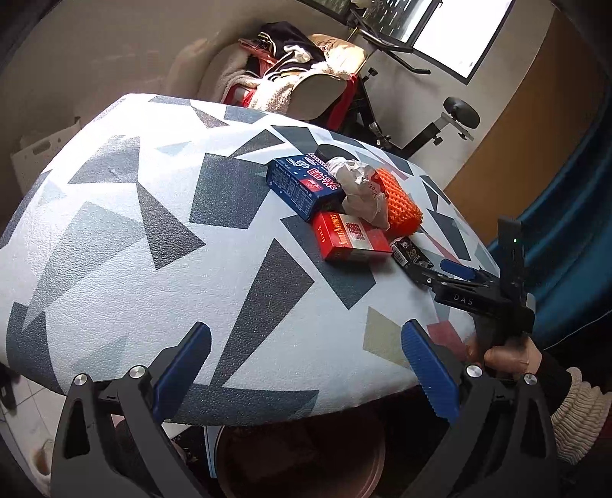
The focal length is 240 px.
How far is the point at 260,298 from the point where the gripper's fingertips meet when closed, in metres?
0.08

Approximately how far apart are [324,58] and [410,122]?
26.92 inches

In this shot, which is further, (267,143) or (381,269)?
(267,143)

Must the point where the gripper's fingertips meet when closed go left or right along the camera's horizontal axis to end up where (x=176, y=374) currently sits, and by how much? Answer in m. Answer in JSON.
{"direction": "left", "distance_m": 0.049}

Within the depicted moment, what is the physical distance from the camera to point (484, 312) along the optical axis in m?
0.18

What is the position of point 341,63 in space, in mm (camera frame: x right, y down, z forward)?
(182, -938, 864)

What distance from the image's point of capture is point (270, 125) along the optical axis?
1.457 feet

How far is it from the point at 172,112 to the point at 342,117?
88.3 cm

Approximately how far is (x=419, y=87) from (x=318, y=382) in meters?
1.56

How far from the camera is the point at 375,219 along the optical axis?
0.29 meters

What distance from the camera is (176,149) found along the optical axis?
0.28 meters

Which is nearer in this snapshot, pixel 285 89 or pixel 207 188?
pixel 207 188

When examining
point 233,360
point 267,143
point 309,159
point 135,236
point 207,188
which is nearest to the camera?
point 233,360

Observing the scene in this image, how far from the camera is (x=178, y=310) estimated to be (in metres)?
0.16

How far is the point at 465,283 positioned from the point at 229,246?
238 mm

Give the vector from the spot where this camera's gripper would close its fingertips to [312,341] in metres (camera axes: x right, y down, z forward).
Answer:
(0.007, 0.039, 0.061)

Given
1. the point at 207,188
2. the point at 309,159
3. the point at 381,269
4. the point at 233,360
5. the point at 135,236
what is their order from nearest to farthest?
1. the point at 233,360
2. the point at 135,236
3. the point at 207,188
4. the point at 381,269
5. the point at 309,159

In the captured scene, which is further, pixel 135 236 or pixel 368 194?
pixel 368 194

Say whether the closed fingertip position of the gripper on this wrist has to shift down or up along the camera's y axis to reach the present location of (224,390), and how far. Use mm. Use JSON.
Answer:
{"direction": "down", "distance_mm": 62}

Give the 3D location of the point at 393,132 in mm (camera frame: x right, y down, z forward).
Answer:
(569, -777, 1277)

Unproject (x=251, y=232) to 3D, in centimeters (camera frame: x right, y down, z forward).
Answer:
(-5.5, -2.3, 24.2)

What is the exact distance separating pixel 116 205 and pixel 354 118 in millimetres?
1289

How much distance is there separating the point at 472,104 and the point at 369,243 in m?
1.34

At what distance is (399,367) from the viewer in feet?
0.67

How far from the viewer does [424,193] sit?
0.53 meters

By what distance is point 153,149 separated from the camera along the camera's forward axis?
10.43 inches

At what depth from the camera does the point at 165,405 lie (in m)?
0.06
